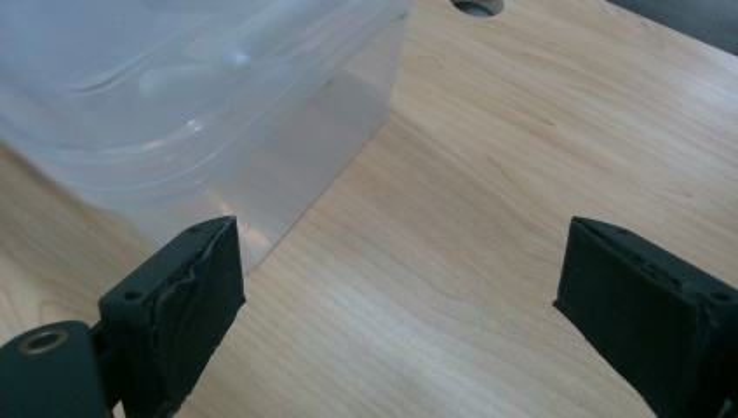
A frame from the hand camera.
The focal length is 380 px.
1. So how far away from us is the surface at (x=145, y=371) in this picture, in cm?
6.3 centimetres
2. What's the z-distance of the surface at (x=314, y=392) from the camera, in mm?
175 millimetres
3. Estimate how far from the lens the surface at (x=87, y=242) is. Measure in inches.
8.0 inches
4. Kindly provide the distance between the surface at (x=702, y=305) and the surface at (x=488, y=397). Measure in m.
0.141 metres
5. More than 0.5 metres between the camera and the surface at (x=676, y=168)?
no
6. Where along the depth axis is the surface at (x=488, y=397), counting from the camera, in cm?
18.0 centimetres
